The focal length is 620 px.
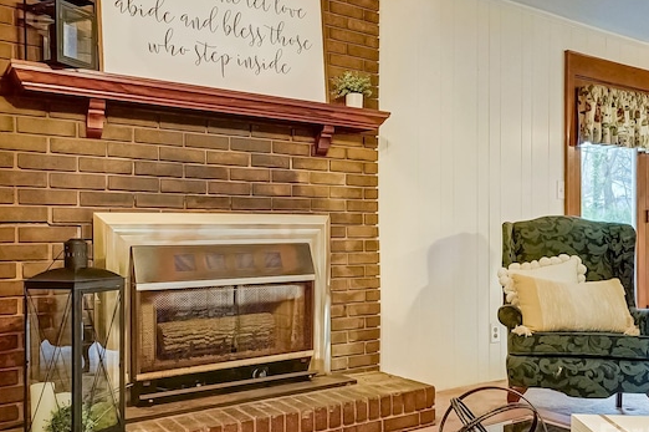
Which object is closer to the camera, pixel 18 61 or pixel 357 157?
pixel 18 61

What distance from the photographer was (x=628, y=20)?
4147mm

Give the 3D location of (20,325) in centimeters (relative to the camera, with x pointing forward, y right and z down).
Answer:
(228, -111, 40)

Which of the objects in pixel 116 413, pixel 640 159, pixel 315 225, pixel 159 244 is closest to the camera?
pixel 116 413

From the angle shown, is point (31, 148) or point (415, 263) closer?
point (31, 148)

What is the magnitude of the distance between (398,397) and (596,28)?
3.08m

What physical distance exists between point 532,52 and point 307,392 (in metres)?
2.64

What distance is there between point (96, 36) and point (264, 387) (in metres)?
1.59

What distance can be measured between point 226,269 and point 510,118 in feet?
7.08

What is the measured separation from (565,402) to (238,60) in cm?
237

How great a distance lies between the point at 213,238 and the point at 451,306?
156 centimetres

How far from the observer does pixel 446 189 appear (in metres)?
3.57

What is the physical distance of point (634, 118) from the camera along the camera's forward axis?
4419 millimetres

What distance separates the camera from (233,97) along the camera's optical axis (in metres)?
2.60

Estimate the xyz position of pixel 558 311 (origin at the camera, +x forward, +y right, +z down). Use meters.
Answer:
(2.80, 1.07, 0.44)

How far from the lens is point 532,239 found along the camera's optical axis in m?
3.17

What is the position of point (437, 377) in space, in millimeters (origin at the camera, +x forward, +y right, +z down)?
(3466, 633, 910)

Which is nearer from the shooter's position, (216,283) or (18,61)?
(18,61)

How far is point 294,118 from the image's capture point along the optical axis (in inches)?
111

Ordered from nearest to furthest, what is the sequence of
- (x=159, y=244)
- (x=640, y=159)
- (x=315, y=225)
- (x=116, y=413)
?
(x=116, y=413) → (x=159, y=244) → (x=315, y=225) → (x=640, y=159)

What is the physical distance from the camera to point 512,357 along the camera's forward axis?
2.78 meters

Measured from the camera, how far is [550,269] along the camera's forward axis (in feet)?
9.93

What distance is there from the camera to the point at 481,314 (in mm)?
3690
